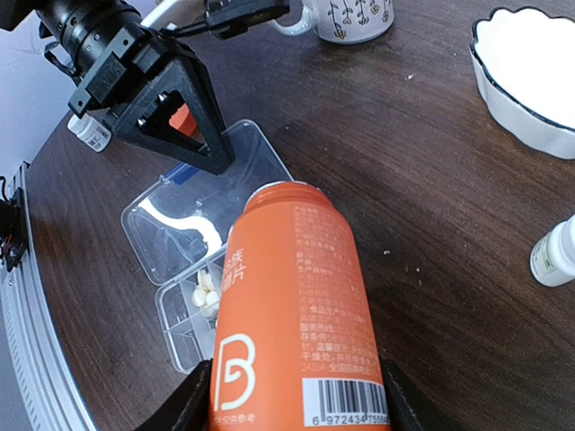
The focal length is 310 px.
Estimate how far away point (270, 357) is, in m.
0.066
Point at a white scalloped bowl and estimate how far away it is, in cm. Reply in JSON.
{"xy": [522, 48], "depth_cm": 17.4}
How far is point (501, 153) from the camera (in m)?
0.172
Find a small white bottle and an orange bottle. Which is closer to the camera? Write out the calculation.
Small white bottle: at (553, 251), depth: about 11.1 cm
Orange bottle: at (296, 361), depth: about 6.5 cm
Compare the depths: 6.5 < 11.1
Closer to the camera: orange bottle
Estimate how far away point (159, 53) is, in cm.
14.2
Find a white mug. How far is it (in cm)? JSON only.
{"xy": [340, 21], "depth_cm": 23.7}
